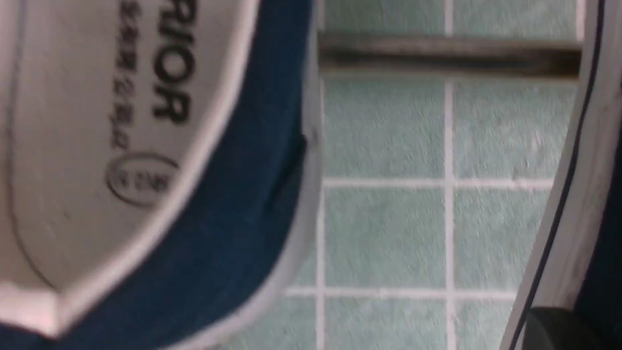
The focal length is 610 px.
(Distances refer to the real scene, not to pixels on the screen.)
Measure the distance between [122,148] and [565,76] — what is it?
0.162 m

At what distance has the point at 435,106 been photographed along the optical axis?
0.226 metres

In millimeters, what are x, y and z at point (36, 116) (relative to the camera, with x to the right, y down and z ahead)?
(-59, -13, 136)

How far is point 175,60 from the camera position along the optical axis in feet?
0.449

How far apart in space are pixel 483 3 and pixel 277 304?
0.446 feet

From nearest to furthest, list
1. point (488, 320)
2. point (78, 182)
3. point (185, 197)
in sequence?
point (185, 197) → point (78, 182) → point (488, 320)

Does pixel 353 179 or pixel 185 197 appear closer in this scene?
pixel 185 197

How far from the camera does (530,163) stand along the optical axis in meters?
0.220

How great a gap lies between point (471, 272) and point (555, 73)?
0.079 m

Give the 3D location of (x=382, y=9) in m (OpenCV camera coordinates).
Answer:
(0.027, -0.062, 0.231)

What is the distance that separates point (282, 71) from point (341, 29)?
0.484 ft

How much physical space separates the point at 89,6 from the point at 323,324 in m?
0.134

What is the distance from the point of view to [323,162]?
22.7 centimetres

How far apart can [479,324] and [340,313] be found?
0.166 feet

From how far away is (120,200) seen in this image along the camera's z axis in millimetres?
133

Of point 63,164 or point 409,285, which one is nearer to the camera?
point 63,164

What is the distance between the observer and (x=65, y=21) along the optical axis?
5.47 inches

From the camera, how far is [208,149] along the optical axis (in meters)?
0.087

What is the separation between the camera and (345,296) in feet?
0.727

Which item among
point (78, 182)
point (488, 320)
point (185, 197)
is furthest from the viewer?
point (488, 320)

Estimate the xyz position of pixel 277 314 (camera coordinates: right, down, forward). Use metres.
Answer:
(-0.012, 0.052, 0.223)

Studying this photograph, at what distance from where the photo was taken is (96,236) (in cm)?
13.1

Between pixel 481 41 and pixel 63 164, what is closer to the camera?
pixel 63 164
